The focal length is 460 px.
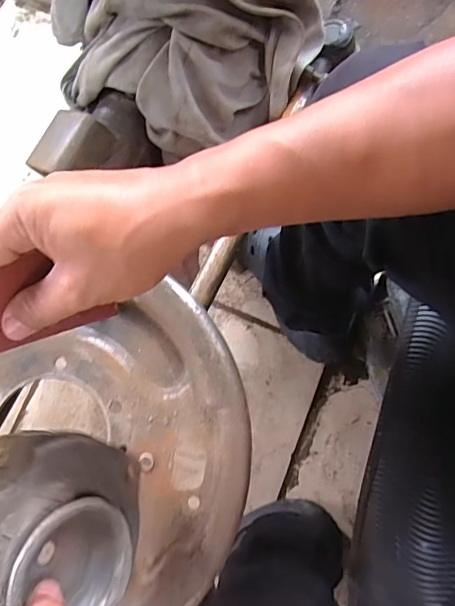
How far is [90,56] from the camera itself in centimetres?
39.3

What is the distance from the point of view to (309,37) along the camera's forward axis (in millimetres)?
382

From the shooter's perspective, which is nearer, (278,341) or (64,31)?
(64,31)

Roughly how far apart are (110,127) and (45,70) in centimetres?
48.0

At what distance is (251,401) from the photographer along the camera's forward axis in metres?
0.709

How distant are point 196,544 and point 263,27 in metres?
0.417

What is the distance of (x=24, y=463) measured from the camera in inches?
10.68

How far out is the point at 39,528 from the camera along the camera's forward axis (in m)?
0.252

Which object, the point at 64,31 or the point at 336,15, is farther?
the point at 336,15

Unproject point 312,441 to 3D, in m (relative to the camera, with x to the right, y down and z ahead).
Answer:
(0.120, 0.195, 0.700)

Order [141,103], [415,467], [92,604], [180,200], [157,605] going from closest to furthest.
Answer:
[180,200] → [92,604] → [157,605] → [141,103] → [415,467]

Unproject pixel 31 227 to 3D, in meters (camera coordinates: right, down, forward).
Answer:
(-0.092, -0.035, 0.207)

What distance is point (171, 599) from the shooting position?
342 millimetres

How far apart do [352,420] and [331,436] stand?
3.7 cm

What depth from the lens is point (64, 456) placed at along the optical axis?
0.285 meters

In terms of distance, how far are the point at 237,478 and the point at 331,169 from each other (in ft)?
0.772

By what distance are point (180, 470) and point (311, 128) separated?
10.44 inches

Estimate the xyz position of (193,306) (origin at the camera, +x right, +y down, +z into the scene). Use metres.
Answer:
(-0.028, 0.001, 0.365)

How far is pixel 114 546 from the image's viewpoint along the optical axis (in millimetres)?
295

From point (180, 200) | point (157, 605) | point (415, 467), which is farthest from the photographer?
point (415, 467)

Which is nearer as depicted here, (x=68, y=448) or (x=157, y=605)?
(x=68, y=448)

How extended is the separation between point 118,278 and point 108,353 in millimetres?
170

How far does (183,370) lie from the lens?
371mm
